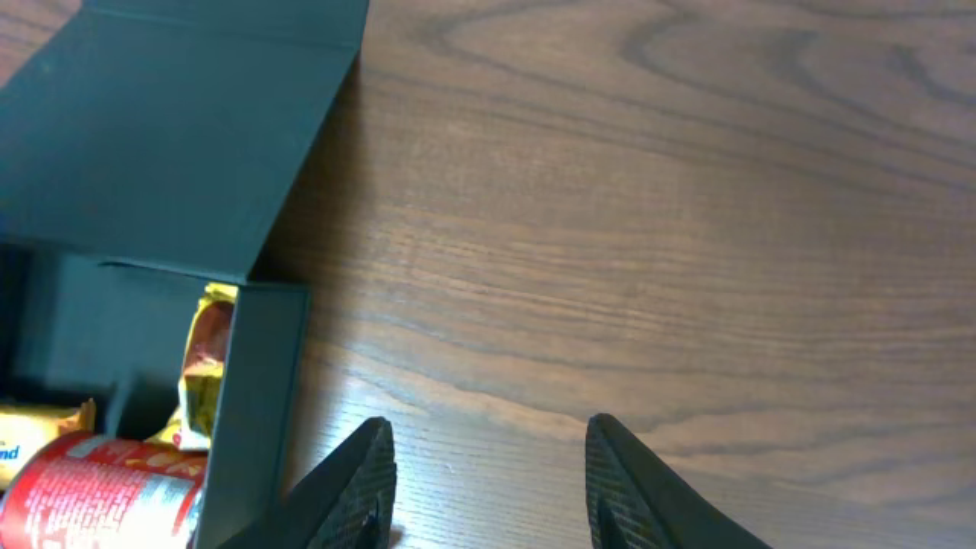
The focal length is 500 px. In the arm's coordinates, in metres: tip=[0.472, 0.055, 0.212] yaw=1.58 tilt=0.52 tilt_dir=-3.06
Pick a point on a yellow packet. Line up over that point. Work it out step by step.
Yellow packet: pixel (32, 424)
Where the gripper would land: (500, 360)
Offset right in the image ≈ -0.284 m
Offset up in the image ≈ -0.038 m
Image right, in the arm's axes = (cos(yaw), sin(yaw)) = (cos(1.58), sin(1.58)) = (-0.009, 1.000)
Image up, in the arm's axes = (-sin(yaw), cos(yaw)) = (-1.000, -0.009)
Move = offset right × image right + offset up × image up = -0.284 × (-0.009, 1.000) + (-0.038) × (-1.000, -0.009) = (0.041, -0.284) m
New position = tip + move = (0.472, 0.055) + (0.041, -0.284) = (0.513, -0.229) m
Distance to move = √(0.041² + (-0.284)²) = 0.287 m
Lined up to begin with (within 0.02 m)? 0.287 ≥ 0.02, so no
